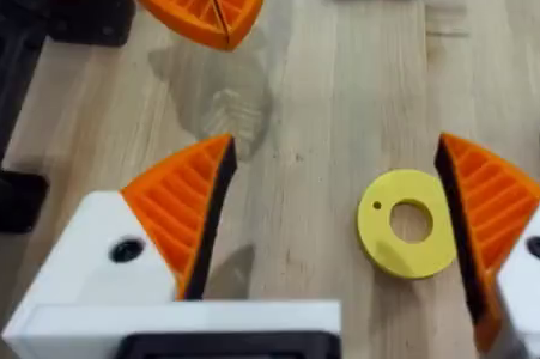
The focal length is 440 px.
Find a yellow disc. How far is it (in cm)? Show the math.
Position in the image: (405, 186)
Edges: (394, 170), (413, 277)
Span in the image = sqrt((413 - 394)^2 + (277 - 170)^2) = 109 px
Physical span ≈ 8.7 cm
Depth = focal length * physical span / span in the image = 440 * 8.7 / 109 = 35.1 cm
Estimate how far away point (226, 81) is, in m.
0.407
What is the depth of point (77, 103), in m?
0.384
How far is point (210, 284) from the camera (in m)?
0.335
